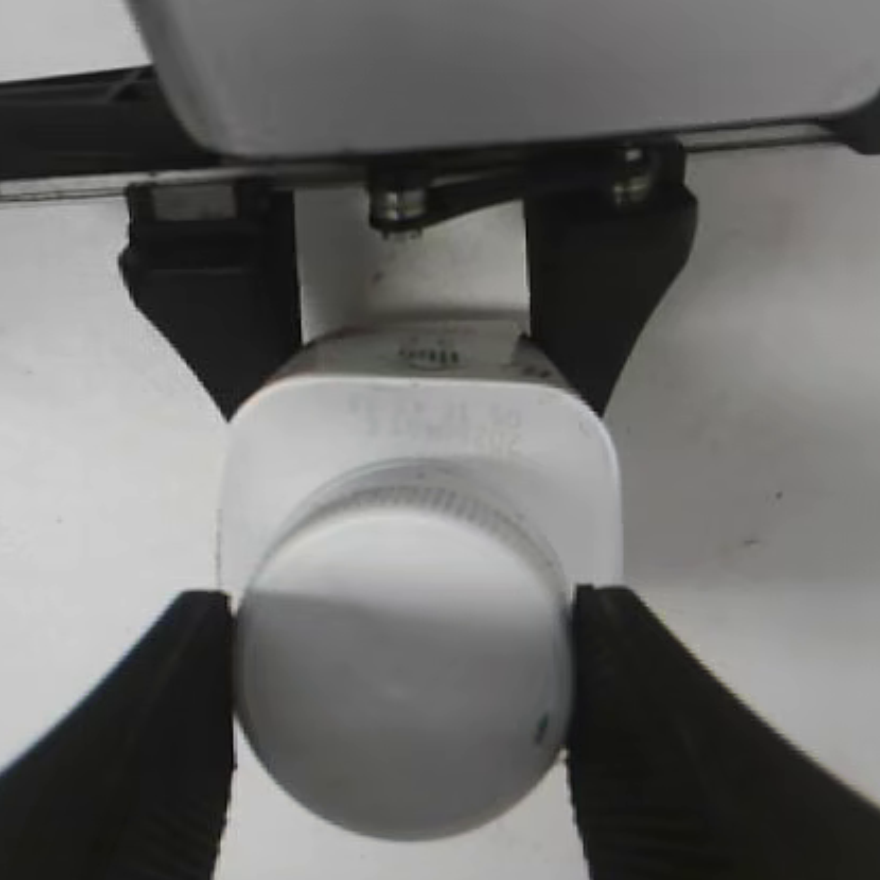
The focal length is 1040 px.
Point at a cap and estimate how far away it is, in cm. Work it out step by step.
Location: (403, 692)
Edge pixels: (405, 467), (405, 838)
Size in pixels = 838 − 467 = 371 px
Real size ≈ 4.3 cm
Distance from the camera = focal length × real size / size in pixels = 1040 × 4.3 / 371 = 12.1 cm
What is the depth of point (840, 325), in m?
0.24
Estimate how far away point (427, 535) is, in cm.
11.1
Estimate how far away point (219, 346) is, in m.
0.18
